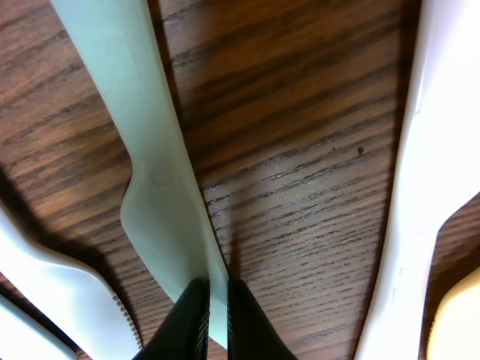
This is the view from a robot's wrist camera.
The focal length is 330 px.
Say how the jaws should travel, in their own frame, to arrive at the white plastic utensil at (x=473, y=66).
4.9 centimetres right, 6.5 centimetres up and 0.8 centimetres back in the gripper frame.
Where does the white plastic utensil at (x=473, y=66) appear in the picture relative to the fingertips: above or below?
The white plastic utensil at (x=473, y=66) appears above the fingertips in the picture.
